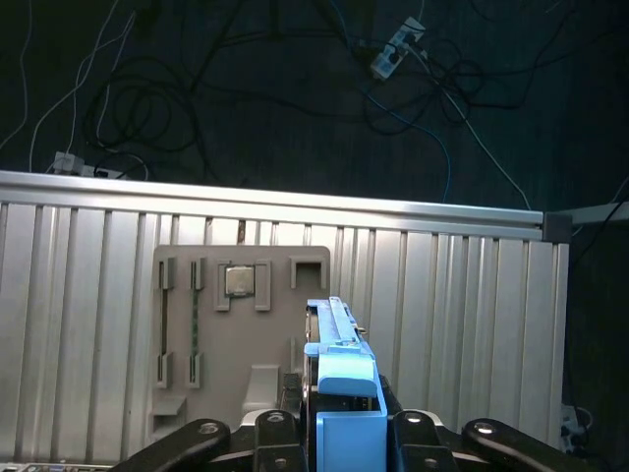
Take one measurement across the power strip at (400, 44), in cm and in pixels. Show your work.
Physical span ~ 25.0 cm
Opposite edges: (374, 77), (418, 22)
Apparent span = sqrt((418 - 374)**2 + (77 - 22)**2) = 70 px
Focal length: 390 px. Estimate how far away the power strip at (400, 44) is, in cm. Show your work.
Depth = focal length * physical span / apparent span = 390 * 25.0 / 70 = 139.3 cm
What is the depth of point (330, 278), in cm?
47.6
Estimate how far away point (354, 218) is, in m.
0.481
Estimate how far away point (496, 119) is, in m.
1.362
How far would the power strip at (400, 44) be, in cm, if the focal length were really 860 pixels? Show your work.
Depth = focal length * physical span / apparent span = 860 * 25.0 / 70 = 307.1 cm
